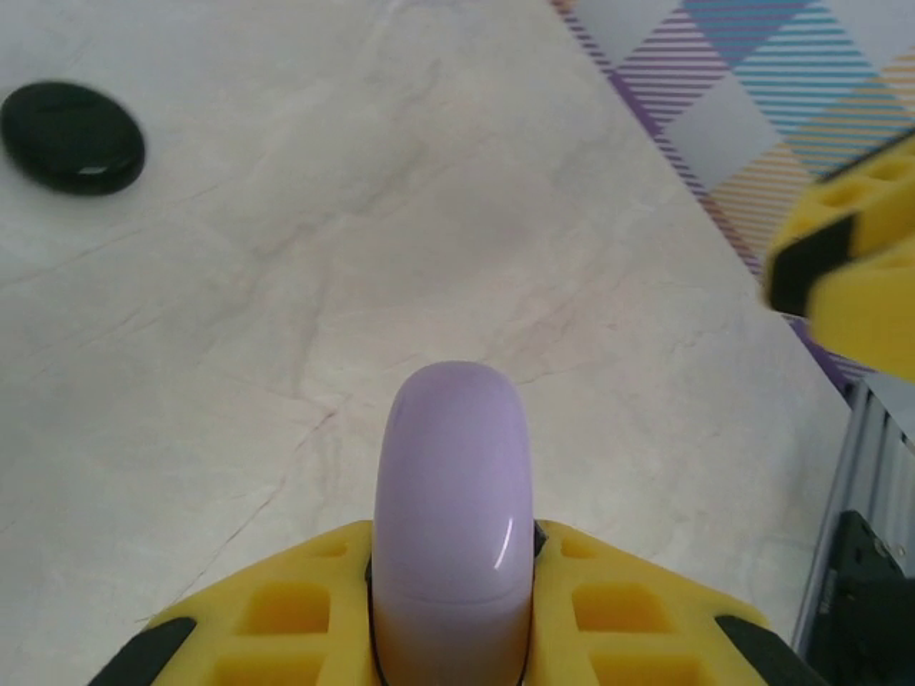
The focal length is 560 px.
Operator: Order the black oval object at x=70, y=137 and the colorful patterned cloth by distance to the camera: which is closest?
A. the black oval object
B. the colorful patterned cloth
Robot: A
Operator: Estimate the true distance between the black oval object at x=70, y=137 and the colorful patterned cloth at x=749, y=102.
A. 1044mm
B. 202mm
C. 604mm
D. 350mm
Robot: C
